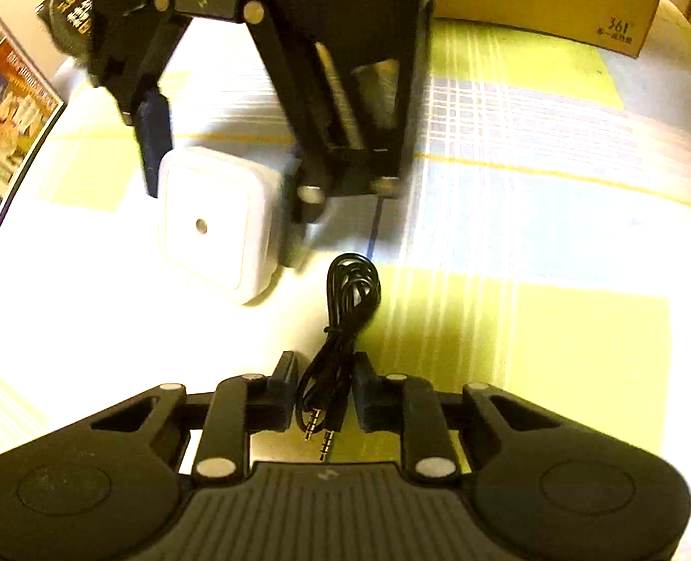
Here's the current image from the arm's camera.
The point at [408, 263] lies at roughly 18 cm from the camera.
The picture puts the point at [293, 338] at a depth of 17 cm.
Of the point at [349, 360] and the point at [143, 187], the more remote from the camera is the point at [143, 187].
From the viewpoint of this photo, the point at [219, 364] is 17 cm away.
